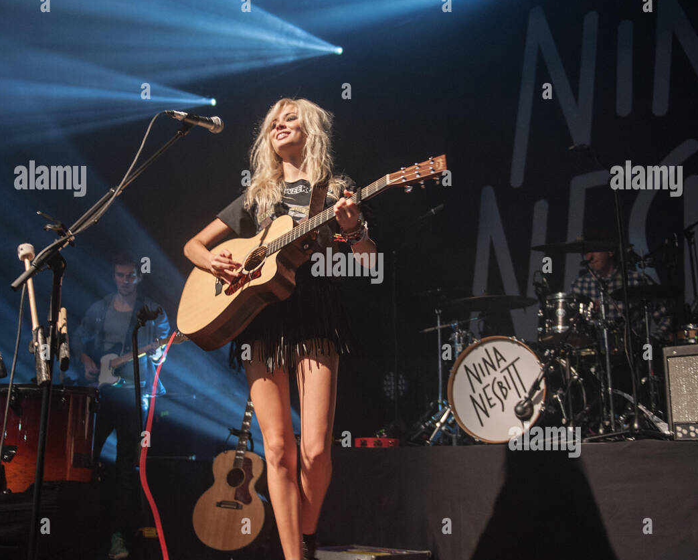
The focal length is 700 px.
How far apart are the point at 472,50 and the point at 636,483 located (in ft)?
16.7

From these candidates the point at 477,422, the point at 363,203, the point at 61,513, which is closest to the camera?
the point at 363,203

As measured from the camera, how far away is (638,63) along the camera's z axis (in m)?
6.39

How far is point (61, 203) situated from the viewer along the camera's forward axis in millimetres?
6564

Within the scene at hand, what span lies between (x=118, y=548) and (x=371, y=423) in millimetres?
3017

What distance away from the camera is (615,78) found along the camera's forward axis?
6.52 metres

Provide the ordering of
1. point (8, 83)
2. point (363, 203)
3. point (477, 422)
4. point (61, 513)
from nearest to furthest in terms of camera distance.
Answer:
1. point (363, 203)
2. point (61, 513)
3. point (477, 422)
4. point (8, 83)

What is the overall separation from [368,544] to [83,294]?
3.95 meters

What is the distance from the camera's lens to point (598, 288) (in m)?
5.99

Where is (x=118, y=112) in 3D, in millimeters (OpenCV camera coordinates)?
(-2085, -1516, 6367)

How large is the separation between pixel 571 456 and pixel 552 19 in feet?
15.9

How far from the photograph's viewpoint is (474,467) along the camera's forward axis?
141 inches

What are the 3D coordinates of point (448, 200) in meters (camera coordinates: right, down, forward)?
(1.04, -0.84, 7.41)

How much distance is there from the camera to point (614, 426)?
4.22 metres

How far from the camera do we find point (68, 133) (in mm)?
6334

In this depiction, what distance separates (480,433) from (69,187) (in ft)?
14.2

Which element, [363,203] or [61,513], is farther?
[61,513]

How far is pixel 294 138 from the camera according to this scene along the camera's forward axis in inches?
121

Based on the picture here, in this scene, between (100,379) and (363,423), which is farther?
(363,423)

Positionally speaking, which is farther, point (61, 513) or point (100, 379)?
point (100, 379)

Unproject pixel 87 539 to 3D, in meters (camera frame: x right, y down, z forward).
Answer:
(-1.29, 1.28, 3.41)

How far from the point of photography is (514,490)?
3384mm

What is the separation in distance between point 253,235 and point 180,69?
380 centimetres
